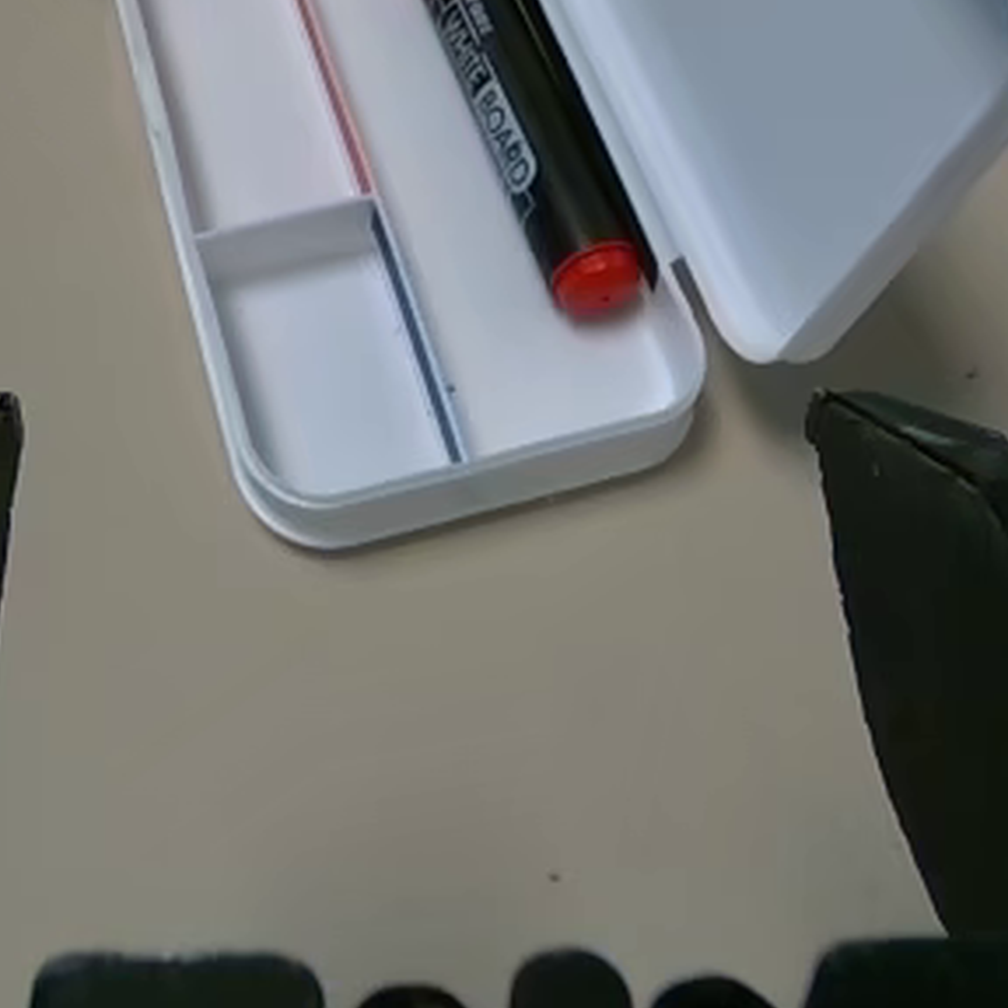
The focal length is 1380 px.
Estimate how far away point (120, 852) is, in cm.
21.6
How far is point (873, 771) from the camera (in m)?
0.21
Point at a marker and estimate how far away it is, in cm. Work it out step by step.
Pixel: (512, 106)
Endpoints: (466, 100), (552, 63)
Span in the image = sqrt((552 - 466)**2 + (100 - 63)**2) = 94 px
True span ~ 1.8 cm
Depth = focal length * true span / span in the image = 1380 * 1.8 / 94 = 26.4 cm
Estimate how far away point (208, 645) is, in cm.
23.2
